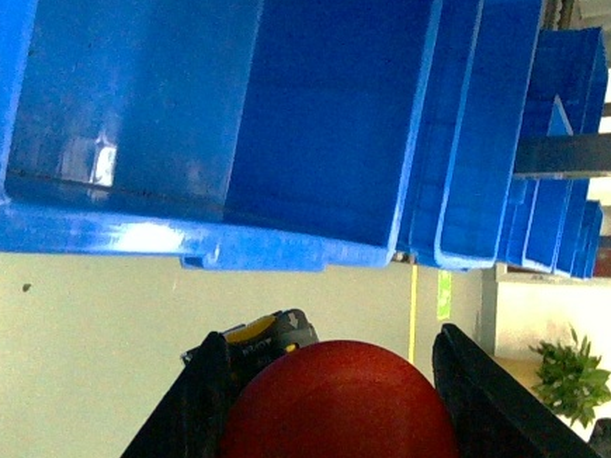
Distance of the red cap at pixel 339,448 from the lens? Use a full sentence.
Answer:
The z-distance from the camera to the red cap at pixel 339,448 is 7.8 cm.
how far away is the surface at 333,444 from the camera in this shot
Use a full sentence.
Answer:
Seen from the camera, the surface at 333,444 lies at a depth of 7.8 cm.
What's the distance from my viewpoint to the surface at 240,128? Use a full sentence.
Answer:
Seen from the camera, the surface at 240,128 lies at a depth of 52.0 cm.
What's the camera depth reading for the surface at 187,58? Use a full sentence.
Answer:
From the look of it, the surface at 187,58 is 44.9 cm from the camera.
